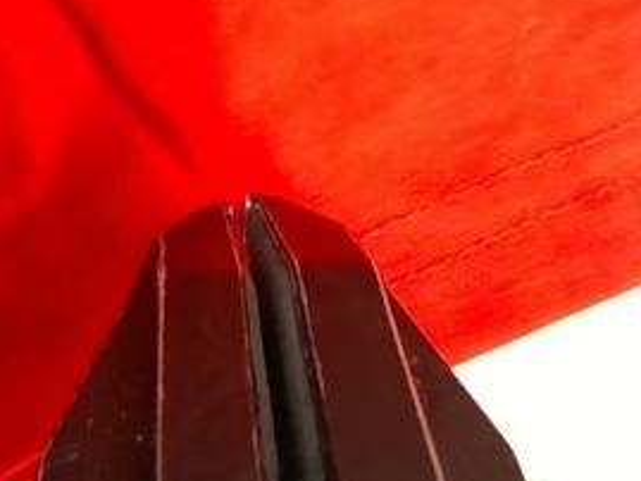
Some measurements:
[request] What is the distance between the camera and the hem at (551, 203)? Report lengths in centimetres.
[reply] Its depth is about 10.9 centimetres.
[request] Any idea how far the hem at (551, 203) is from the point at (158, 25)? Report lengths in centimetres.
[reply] Estimated: 4.8 centimetres.
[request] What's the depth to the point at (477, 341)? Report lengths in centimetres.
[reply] Roughly 10.8 centimetres.
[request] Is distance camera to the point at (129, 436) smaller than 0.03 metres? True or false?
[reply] False
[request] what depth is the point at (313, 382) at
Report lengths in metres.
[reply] 0.068 metres from the camera.
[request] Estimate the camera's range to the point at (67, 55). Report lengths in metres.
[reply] Roughly 0.096 metres.
